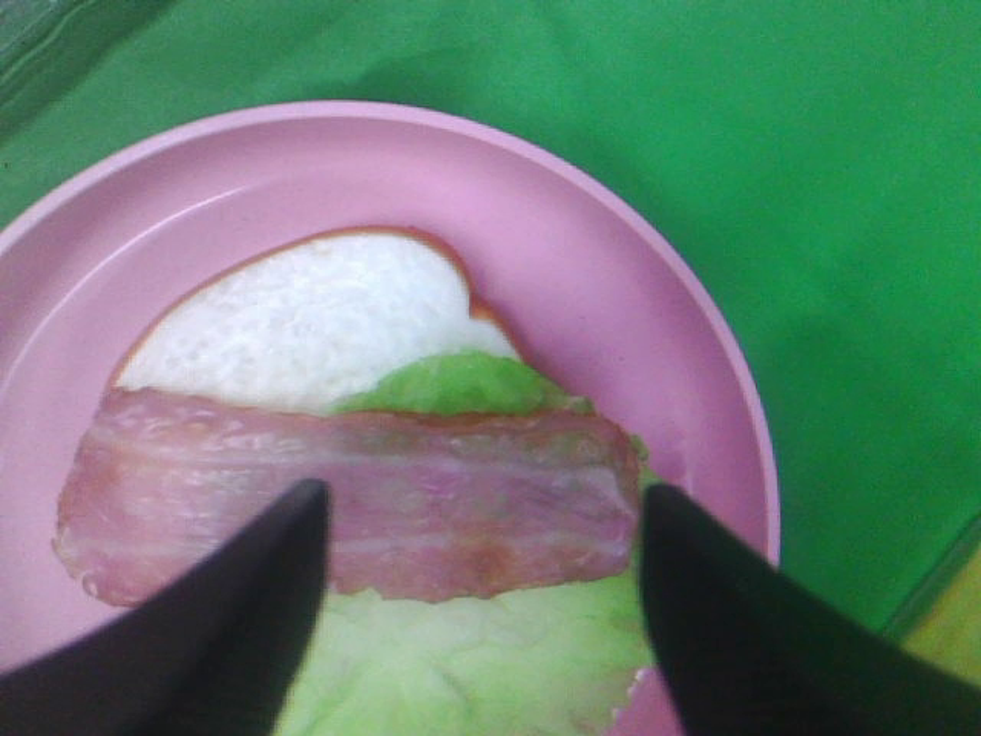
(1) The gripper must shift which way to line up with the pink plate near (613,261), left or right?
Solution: I'd say right.
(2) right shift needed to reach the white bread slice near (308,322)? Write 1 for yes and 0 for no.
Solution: 0
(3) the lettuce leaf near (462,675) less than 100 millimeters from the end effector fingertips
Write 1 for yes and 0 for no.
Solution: 1
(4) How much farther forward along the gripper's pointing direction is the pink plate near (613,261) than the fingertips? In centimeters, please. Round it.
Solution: Something like 8 centimeters.
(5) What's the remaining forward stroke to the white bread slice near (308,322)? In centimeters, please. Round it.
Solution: Roughly 7 centimeters.
